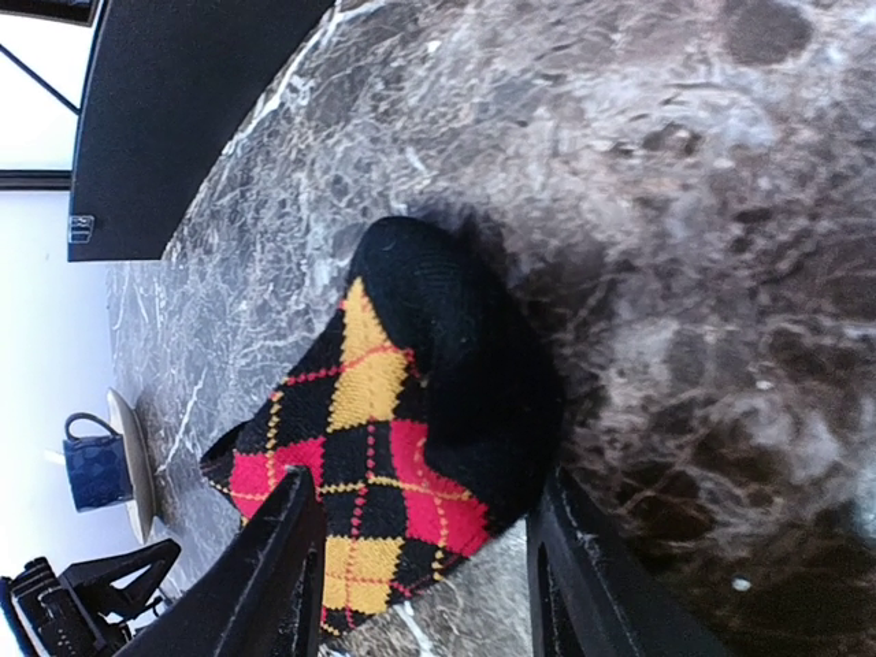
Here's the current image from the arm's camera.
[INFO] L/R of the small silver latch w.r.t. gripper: left
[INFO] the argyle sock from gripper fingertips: 22 millimeters
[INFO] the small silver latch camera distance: 230 millimeters
